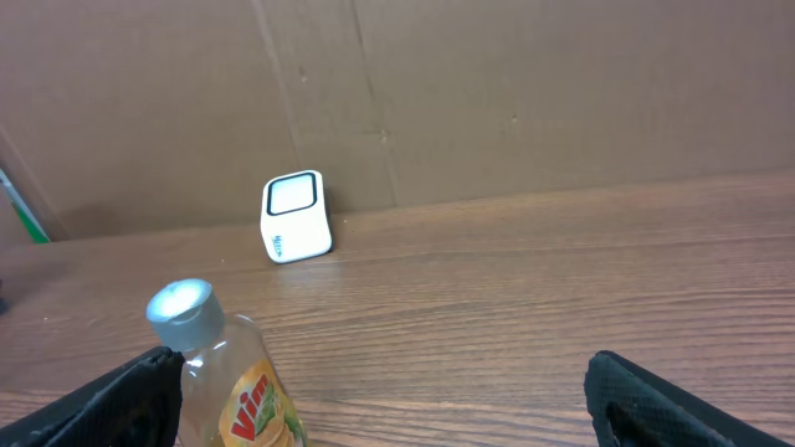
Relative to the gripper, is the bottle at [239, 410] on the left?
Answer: yes
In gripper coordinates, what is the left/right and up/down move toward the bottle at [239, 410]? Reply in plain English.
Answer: The alignment correction needed for the bottle at [239, 410] in the gripper's frame is 8.1 centimetres left and 10.4 centimetres down.
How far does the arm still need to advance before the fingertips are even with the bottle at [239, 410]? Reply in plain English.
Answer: For the fingertips to be even with the bottle at [239, 410], the arm must advance 7.6 centimetres.
